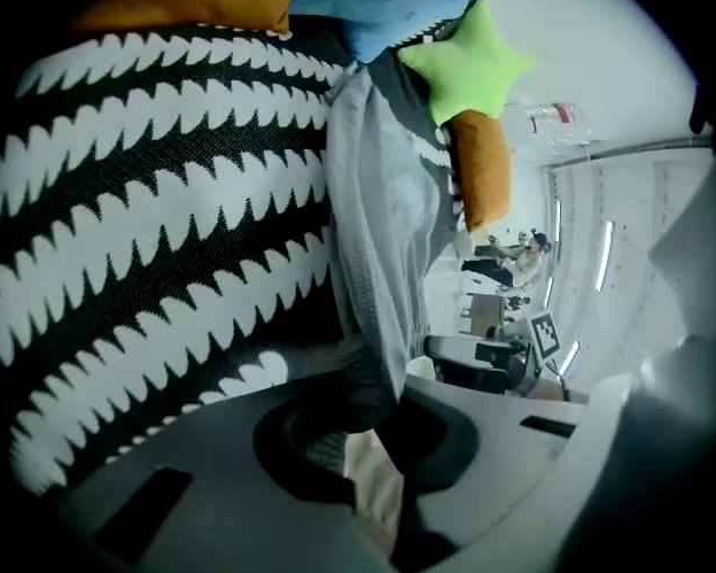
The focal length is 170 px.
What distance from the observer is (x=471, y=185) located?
436 mm

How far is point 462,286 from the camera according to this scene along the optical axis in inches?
121.36

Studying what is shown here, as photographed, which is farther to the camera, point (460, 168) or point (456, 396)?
point (460, 168)

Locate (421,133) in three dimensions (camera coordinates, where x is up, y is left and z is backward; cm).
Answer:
(32.4, -13.5, -28.2)

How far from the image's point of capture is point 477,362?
0.158 m

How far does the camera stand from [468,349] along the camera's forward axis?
166 millimetres

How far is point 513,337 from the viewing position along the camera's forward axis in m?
0.169

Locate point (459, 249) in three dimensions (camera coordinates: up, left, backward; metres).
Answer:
(0.534, -1.487, -2.291)

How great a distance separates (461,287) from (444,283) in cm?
132.5

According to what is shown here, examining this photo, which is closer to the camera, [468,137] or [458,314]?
[468,137]

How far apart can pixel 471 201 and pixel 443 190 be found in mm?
179

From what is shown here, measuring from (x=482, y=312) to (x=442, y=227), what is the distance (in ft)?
11.235

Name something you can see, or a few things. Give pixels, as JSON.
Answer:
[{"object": "patterned mat", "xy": [144, 223]}, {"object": "shorts", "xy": [378, 223]}, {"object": "green star cushion", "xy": [471, 62]}]

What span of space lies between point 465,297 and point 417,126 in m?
3.801

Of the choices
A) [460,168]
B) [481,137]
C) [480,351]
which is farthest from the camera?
[460,168]

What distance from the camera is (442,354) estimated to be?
0.572 feet

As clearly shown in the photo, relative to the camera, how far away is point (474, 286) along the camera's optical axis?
10.768ft

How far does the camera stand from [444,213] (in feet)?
1.303
